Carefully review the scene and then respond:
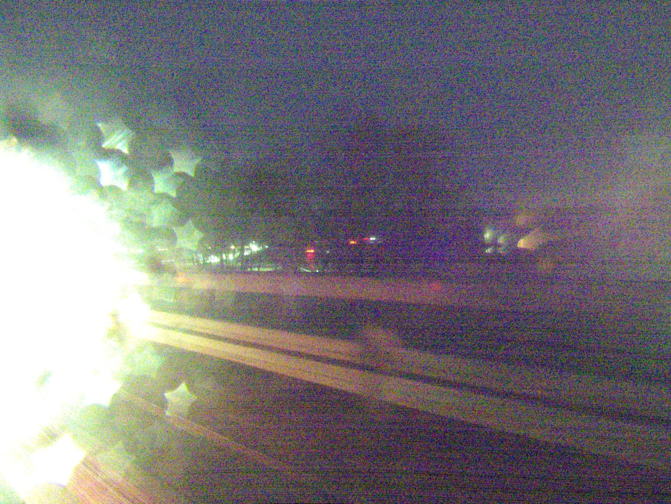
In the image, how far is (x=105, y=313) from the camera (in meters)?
5.83

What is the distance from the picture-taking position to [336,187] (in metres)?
32.0

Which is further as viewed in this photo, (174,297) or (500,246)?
(500,246)

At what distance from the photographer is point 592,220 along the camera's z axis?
144 feet

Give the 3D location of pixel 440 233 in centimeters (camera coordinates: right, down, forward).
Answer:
(636, -108, 2603)

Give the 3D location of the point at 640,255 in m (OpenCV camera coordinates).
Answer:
(29.09, 0.38, 42.17)

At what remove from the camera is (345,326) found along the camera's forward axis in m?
28.7

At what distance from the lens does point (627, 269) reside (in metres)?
41.5

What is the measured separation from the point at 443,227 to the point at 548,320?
1061 inches

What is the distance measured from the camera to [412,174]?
1135 inches

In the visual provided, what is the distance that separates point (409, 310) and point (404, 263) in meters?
25.7

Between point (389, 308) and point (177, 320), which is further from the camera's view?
point (177, 320)

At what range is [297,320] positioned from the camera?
2945 centimetres

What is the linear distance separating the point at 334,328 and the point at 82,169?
21.1 meters

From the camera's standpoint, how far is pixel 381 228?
29.3m

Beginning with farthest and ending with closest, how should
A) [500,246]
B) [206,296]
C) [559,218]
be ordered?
[500,246], [559,218], [206,296]

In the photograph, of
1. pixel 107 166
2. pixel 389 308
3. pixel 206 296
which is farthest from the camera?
pixel 107 166

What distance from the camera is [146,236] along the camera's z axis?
3060 cm

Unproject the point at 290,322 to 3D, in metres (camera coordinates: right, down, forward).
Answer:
(-3.15, 4.72, 28.58)

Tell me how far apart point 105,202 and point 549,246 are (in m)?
36.1

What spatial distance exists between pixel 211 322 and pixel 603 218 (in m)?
37.7

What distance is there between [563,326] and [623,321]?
10.9 inches

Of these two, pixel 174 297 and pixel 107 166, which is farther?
pixel 107 166
